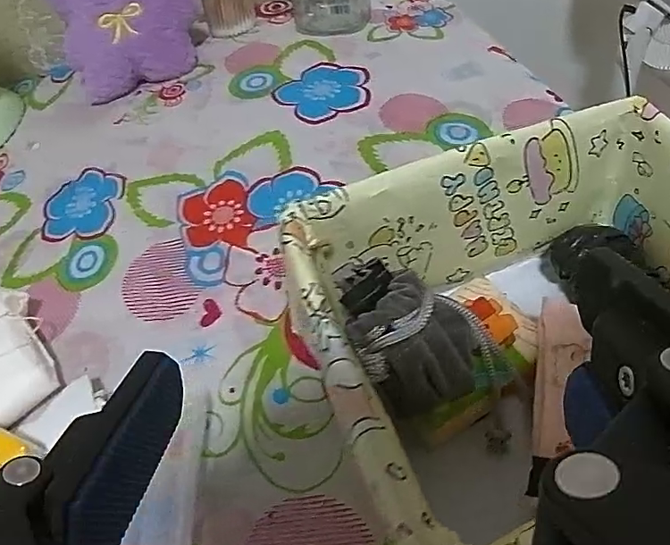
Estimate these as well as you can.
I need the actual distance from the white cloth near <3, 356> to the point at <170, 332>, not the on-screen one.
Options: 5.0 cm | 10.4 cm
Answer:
10.4 cm
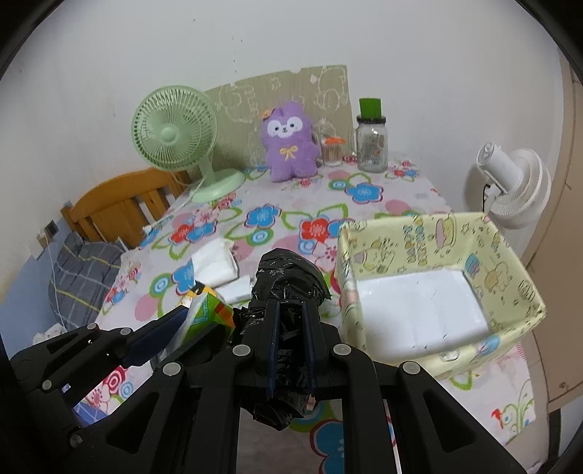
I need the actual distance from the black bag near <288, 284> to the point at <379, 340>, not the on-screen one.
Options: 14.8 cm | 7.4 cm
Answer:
14.8 cm
